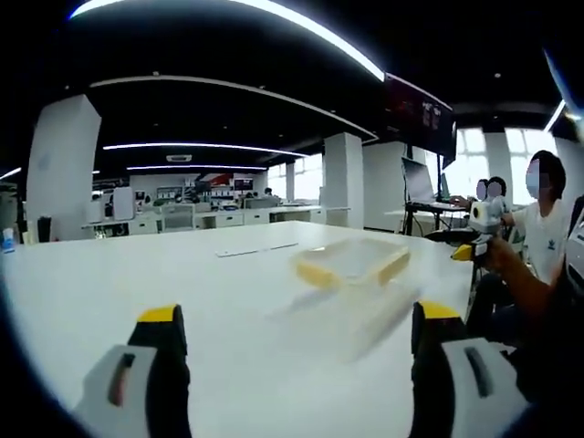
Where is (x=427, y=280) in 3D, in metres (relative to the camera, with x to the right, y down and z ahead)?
(0.273, 0.130, 0.317)

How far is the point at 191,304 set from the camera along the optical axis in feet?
0.85

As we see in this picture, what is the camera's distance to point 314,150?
559.2 centimetres

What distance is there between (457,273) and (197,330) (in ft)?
1.71

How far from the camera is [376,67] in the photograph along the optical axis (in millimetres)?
1658

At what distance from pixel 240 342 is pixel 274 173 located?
6.17m

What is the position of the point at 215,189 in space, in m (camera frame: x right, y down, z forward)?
(-2.584, -0.923, 5.742)

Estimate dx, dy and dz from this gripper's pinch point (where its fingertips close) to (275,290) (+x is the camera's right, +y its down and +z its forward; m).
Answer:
(-0.036, 0.082, 0.209)

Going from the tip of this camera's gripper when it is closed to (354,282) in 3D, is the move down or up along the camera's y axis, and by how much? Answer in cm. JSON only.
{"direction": "down", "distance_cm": 2.4}

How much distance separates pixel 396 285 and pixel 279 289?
226 mm

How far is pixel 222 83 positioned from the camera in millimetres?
2139

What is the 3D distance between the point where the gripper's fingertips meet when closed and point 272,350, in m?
0.11

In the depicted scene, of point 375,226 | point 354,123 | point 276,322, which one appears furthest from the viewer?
point 375,226

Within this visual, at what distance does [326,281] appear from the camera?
0.22 meters

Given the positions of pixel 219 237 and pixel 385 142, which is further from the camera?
pixel 385 142

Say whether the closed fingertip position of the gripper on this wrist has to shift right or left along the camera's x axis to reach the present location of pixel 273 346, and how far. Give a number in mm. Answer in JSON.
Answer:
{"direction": "left", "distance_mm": 24}

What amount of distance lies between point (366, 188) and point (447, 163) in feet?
12.97

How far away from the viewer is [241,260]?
50.6 cm

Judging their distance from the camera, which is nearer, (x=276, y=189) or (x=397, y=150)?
(x=397, y=150)

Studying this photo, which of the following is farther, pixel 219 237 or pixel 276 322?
pixel 219 237

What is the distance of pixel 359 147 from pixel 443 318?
5.17 m

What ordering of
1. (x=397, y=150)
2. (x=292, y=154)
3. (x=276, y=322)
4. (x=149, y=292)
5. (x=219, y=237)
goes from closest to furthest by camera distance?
(x=276, y=322), (x=149, y=292), (x=219, y=237), (x=397, y=150), (x=292, y=154)

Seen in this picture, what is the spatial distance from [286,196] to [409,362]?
5.96 meters

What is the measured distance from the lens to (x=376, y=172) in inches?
196.74

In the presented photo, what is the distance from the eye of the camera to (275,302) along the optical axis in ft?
0.95

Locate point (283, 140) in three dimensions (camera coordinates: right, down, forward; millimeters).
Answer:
(-368, -2185, 5074)

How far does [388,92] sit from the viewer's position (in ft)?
2.38
